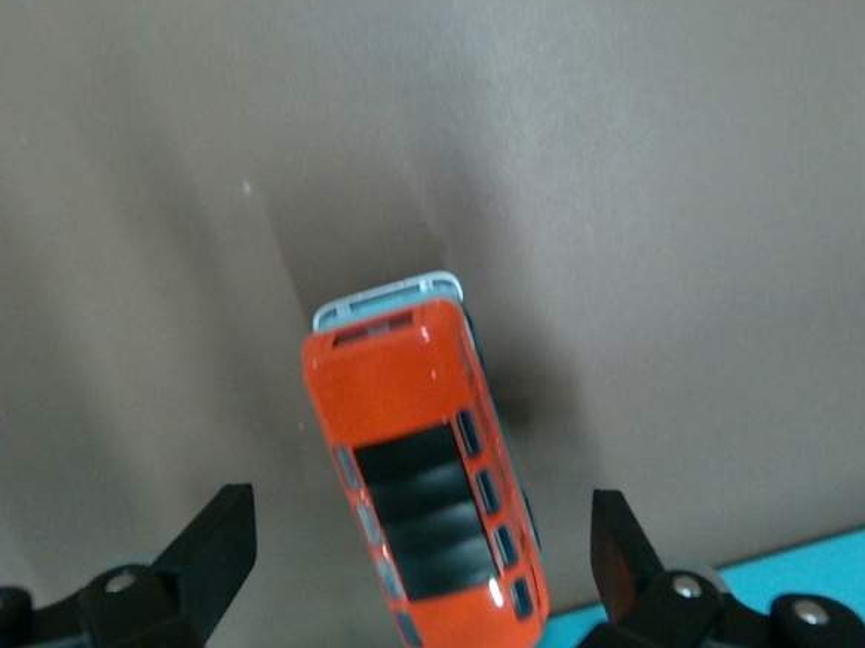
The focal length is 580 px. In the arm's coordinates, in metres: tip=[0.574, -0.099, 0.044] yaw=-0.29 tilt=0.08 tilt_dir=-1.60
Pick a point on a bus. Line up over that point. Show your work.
Bus: at (423, 472)
Spot straight below the gripper: (428, 503)
Error right in the picture: about 0.000 m
Error up in the picture: about 0.014 m
Picture right, in the arm's axes = (cos(yaw), sin(yaw)) = (cos(-0.29), sin(-0.29)) = (0.958, -0.286)
Picture up, in the arm's axes = (-sin(yaw), cos(yaw)) = (0.286, 0.958)
Move = error right * picture right + error up * picture up = 0.000 * (0.958, -0.286) + 0.014 * (0.286, 0.958) = (0.004, 0.013) m
Goal = tip + move = (0.574, -0.099) + (0.004, 0.013) = (0.578, -0.086) m
Distance to move = sqrt(0.004^2 + 0.013^2) = 0.014 m
Lined up before moving (within 0.02 m)? 0.014 < 0.02, so yes
